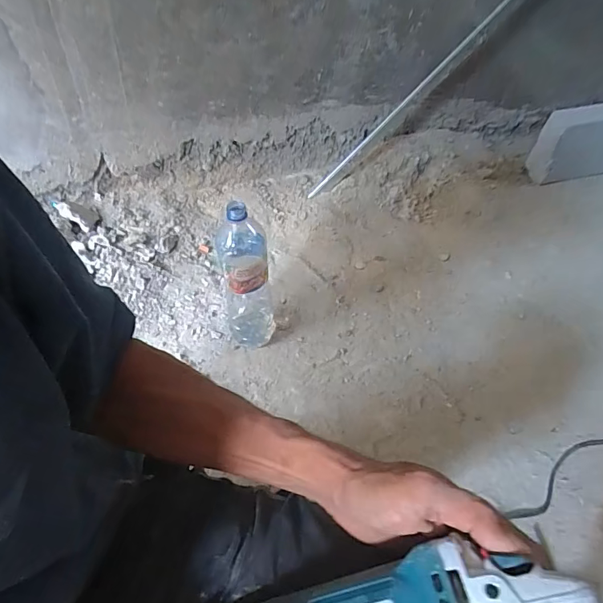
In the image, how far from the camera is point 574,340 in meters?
0.943

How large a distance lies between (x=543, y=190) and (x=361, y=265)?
24.85 inches

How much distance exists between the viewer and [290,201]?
113.5 centimetres

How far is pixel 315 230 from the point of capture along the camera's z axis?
106.8cm

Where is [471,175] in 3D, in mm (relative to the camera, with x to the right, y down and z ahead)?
(457, -339, 1215)

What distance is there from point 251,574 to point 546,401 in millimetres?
737

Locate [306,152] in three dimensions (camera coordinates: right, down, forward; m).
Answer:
(0.012, -0.394, 1.173)

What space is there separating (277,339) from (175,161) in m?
0.506

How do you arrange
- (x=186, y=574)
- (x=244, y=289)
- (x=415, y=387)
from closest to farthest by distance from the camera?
(x=186, y=574)
(x=244, y=289)
(x=415, y=387)

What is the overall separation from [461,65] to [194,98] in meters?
0.652

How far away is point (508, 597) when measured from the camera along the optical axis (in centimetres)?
21.5

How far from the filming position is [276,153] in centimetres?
113.1

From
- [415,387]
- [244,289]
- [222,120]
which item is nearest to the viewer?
[244,289]

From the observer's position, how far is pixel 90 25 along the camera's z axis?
78.5 cm

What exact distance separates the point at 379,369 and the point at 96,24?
81.2 cm

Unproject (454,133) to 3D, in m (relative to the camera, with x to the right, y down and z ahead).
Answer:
(0.446, -0.489, 1.315)

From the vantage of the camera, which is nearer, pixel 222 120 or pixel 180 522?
pixel 180 522

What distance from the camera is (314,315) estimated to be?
3.010ft

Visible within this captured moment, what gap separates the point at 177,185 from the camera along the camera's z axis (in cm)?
108.0

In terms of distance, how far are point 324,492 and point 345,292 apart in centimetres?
70.5

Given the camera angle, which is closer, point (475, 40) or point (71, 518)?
point (71, 518)

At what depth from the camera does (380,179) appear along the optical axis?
1167 mm

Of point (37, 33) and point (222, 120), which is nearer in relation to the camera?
point (37, 33)
